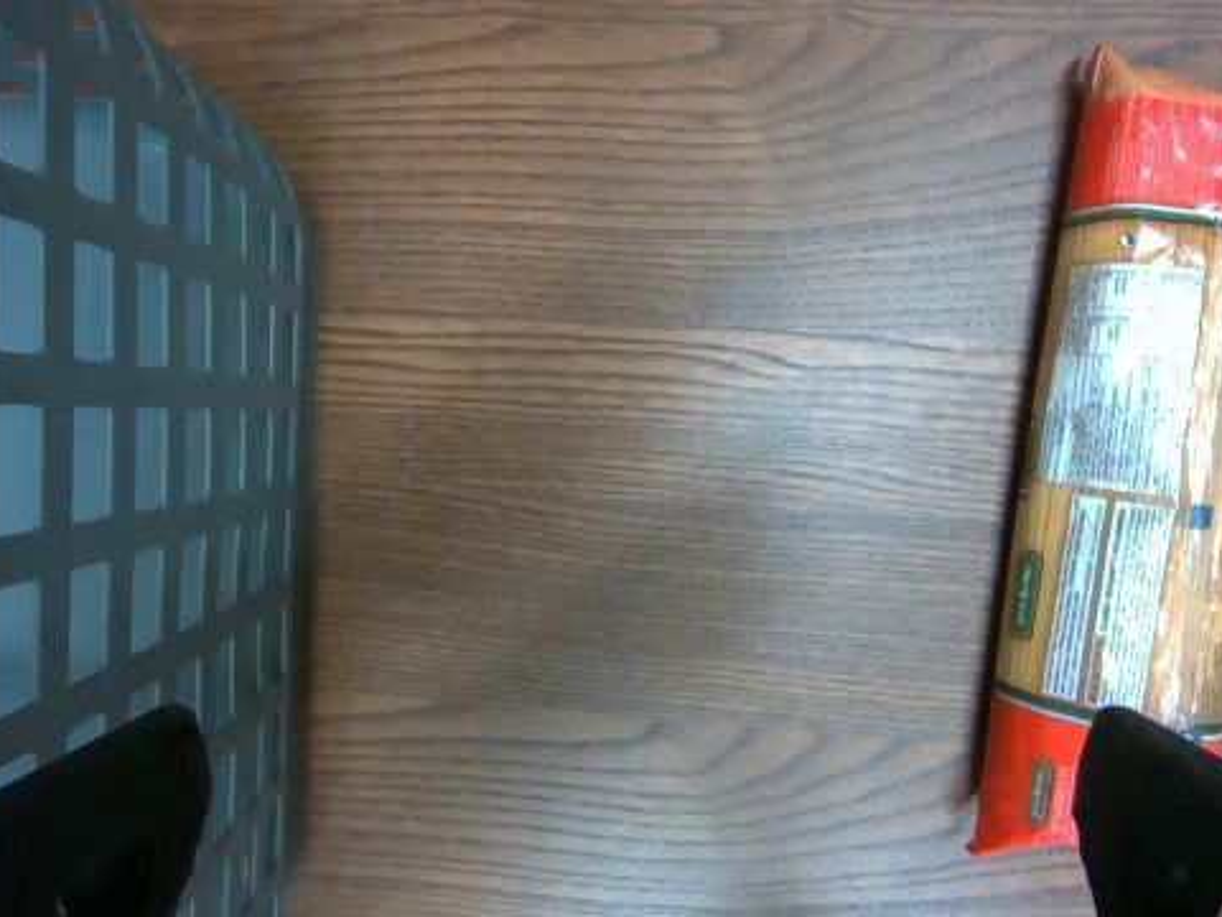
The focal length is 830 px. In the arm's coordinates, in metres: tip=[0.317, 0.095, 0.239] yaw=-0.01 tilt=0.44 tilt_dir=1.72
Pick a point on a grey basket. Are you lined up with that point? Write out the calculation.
Grey basket: at (59, 291)
Spot straight below the gripper: (670, 531)
Gap right in the picture ≈ -0.139 m
Gap up in the picture ≈ 0.070 m
Picture right, in the arm's axes = (cos(yaw), sin(yaw)) = (cos(-0.01), sin(-0.01)) = (1.000, -0.010)
Picture up, in the arm's axes = (-sin(yaw), cos(yaw)) = (0.010, 1.000)
Move = gap right × picture right + gap up × picture up = -0.139 × (1.000, -0.010) + 0.070 × (0.010, 1.000) = (-0.138, 0.071) m
Target = tip + move = (0.317, 0.095) + (-0.138, 0.071) = (0.179, 0.166) m
Distance to move = √((-0.138)² + 0.071²) = 0.155 m
Lined up (within 0.02 m)? 0.155 ≥ 0.02, so no
